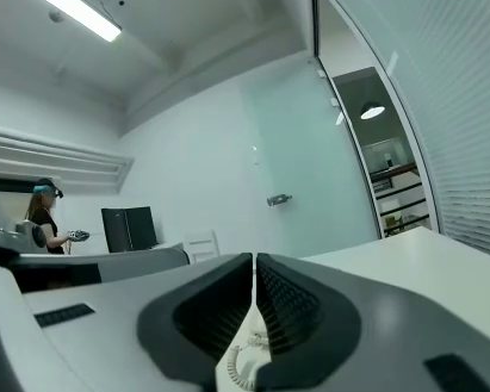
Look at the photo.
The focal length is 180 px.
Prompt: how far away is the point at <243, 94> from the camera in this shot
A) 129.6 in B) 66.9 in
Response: B)

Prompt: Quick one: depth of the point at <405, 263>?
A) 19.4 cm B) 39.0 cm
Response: B)

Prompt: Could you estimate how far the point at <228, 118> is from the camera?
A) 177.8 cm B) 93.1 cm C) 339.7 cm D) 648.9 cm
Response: A)

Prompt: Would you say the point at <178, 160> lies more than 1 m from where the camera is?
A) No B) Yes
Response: B)

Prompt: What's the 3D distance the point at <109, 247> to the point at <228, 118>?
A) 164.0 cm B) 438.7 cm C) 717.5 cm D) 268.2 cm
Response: A)

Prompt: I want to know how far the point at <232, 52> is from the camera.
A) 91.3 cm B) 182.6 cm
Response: B)

